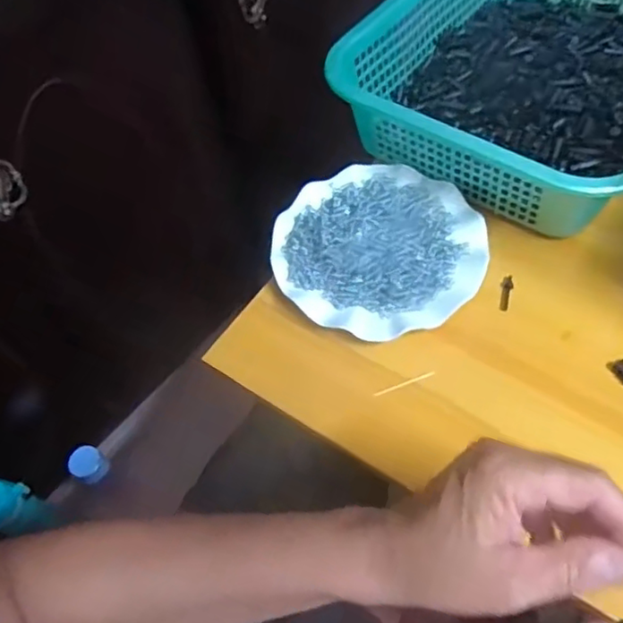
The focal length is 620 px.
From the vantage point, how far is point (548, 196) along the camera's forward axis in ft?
1.657

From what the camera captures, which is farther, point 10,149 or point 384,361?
point 10,149

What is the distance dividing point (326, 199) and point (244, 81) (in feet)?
0.991

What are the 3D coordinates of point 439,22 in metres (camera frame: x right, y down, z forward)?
(0.140, -0.317, 0.683)

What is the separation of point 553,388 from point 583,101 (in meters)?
0.264

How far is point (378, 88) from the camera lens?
64.3cm

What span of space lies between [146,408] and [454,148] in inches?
28.31

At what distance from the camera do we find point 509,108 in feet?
1.862

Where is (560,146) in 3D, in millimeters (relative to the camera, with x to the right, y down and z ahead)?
(216, -143, 540)

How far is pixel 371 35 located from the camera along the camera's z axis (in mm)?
599

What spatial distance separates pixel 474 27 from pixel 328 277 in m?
0.391

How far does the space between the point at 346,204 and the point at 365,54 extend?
15.8cm

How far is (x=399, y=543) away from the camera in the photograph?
307 mm

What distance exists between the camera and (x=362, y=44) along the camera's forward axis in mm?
594

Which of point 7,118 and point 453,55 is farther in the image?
point 453,55

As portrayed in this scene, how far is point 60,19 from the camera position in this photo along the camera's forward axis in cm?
59.6

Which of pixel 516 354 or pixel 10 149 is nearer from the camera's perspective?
pixel 516 354

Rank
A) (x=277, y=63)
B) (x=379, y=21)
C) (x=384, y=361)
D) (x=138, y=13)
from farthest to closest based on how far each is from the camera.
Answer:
(x=277, y=63), (x=138, y=13), (x=379, y=21), (x=384, y=361)

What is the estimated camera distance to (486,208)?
1.854 feet

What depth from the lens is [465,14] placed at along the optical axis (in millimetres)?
718

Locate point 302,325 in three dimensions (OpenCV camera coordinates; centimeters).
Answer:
(-0.7, 1.2, 51.9)

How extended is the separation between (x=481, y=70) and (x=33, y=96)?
448 millimetres

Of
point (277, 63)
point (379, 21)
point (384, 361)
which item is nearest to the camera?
point (384, 361)
